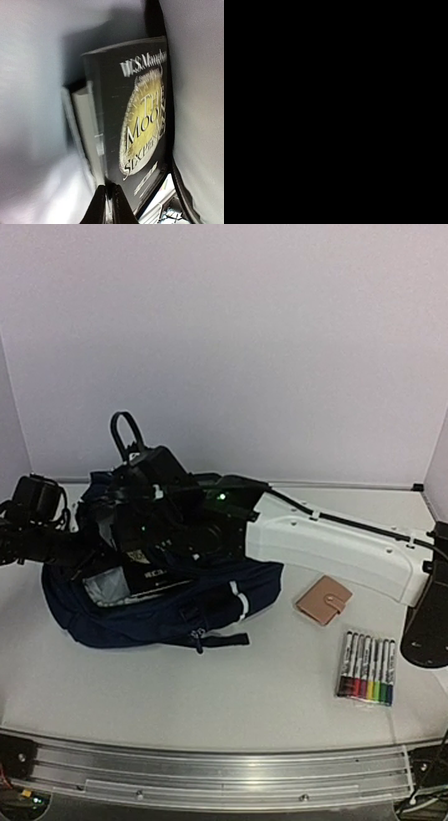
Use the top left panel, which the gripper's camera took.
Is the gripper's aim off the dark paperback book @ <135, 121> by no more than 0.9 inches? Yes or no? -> No.
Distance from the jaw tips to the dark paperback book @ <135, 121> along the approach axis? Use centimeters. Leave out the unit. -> 2.9
